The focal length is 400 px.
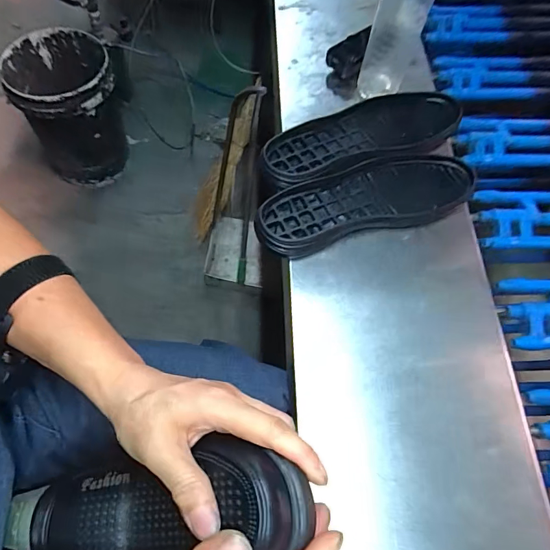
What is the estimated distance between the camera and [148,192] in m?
1.507

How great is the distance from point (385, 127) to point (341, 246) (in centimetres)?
20.0

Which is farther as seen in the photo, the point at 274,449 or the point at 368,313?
the point at 368,313

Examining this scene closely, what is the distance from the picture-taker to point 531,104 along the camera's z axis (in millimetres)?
713

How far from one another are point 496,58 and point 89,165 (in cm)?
121.8

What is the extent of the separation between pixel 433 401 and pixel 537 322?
19.2 centimetres

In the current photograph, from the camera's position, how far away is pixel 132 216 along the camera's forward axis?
1.454m

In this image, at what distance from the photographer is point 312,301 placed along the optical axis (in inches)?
18.40

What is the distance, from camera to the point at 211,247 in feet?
4.426

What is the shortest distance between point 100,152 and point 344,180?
3.579 ft

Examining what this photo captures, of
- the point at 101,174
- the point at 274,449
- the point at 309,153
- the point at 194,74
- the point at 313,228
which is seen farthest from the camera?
the point at 194,74

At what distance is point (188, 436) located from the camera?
24.2 cm

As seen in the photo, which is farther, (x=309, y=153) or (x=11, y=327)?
(x=309, y=153)

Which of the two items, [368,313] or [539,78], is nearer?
[368,313]

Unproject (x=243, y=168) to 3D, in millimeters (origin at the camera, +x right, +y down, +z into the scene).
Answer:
(-109, -339, 1341)

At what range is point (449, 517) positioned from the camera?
360mm

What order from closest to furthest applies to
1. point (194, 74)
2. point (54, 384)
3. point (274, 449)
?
point (274, 449), point (54, 384), point (194, 74)

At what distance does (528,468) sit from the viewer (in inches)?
15.23

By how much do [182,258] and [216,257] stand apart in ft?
0.399

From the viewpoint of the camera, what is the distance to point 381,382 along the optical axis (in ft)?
1.380

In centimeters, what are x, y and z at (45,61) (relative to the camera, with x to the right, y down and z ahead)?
(-75.6, -69.2, 133.0)

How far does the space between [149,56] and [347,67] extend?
1.348 metres

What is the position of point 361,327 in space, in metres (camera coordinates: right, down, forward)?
(0.096, 0.061, 0.454)
